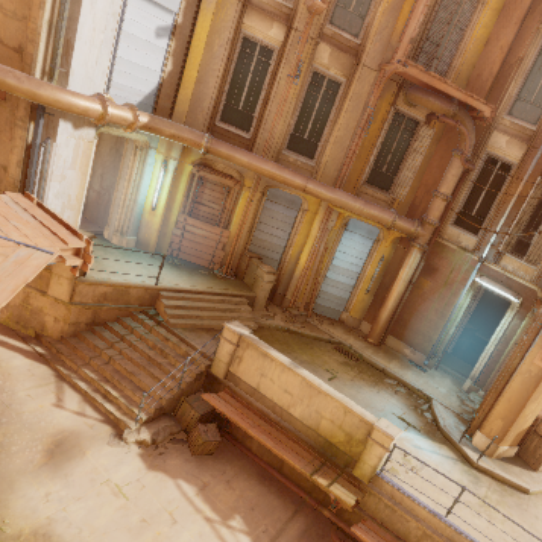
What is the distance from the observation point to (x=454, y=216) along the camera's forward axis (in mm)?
16890

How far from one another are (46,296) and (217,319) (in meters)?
4.55

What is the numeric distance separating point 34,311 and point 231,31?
31.7 feet

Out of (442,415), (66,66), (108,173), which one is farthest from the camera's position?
(108,173)

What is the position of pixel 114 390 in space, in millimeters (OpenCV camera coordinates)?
(-3890, 3138, 12870)

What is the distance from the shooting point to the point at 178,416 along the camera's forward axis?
12915 millimetres

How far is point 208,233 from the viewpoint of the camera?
1733 cm

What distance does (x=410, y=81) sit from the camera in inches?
618

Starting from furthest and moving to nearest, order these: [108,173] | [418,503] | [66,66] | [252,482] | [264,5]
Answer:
1. [108,173]
2. [264,5]
3. [66,66]
4. [252,482]
5. [418,503]

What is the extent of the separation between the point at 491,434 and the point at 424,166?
30.7 ft

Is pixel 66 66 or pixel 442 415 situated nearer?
pixel 66 66

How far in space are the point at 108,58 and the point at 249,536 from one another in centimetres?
1229

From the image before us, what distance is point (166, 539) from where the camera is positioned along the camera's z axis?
10123mm

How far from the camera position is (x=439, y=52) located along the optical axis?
53.0 feet

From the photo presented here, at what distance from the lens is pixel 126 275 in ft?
49.1

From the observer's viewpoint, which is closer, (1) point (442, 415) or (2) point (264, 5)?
(1) point (442, 415)

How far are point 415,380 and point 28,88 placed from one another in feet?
43.7

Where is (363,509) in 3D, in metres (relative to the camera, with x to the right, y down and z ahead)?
(2.23, 5.79, 10.92)

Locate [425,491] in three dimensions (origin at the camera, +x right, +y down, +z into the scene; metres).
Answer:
(3.74, 5.34, 10.74)

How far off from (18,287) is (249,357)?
21.2ft

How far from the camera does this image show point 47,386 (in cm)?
1278

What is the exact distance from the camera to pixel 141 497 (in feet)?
35.5
